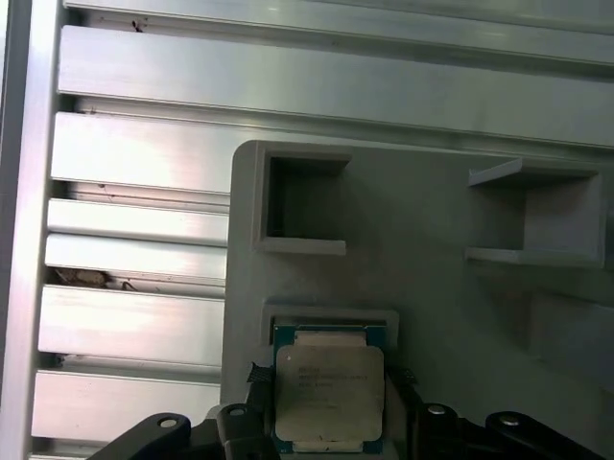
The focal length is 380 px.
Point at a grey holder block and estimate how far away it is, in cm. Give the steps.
Pixel: (559, 225)
Edges: (534, 264), (539, 160)
Size in pixels = sqrt((539 - 534)^2 + (264 - 160)^2) = 104 px
Actual size ≈ 3.8 cm
Distance from the camera = focal length * actual size / size in pixels = 380 * 3.8 / 104 = 13.9 cm
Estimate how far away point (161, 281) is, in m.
0.176
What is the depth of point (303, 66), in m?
0.175
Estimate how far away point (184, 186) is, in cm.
17.4
